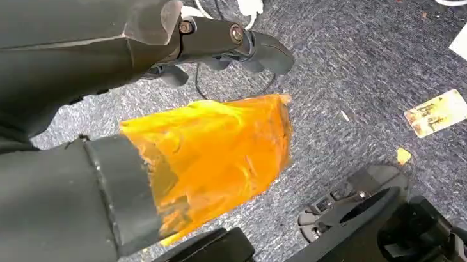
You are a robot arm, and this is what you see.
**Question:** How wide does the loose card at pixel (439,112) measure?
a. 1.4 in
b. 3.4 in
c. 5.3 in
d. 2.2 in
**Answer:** d

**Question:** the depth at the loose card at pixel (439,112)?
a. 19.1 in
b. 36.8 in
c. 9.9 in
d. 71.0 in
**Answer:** a

